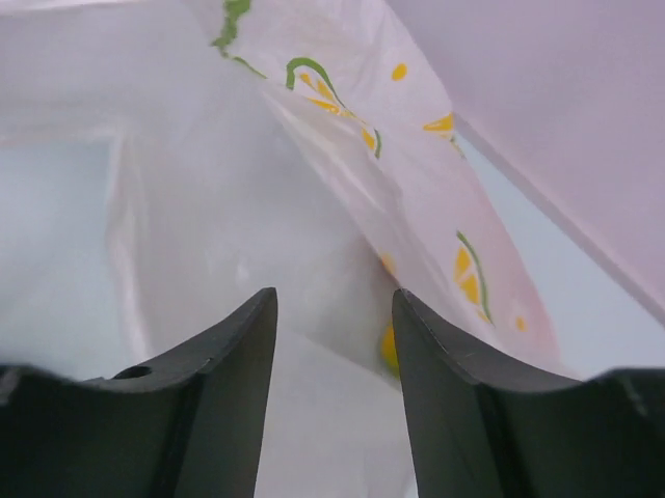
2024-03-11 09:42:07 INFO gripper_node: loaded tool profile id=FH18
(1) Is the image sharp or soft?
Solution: Soft and somewhat blurry.
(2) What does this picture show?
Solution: Two black gripper fingers reach toward pale, folded material with a yellow and green pattern along one part, and a small yellow object is partly hidden behind a finger.
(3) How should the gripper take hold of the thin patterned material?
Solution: Pinch its edge gently.
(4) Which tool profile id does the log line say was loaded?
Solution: The loaded tool profile id was FH18.
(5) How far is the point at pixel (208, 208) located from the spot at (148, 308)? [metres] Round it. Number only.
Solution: 0.10
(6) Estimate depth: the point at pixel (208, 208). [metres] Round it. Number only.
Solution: 0.37
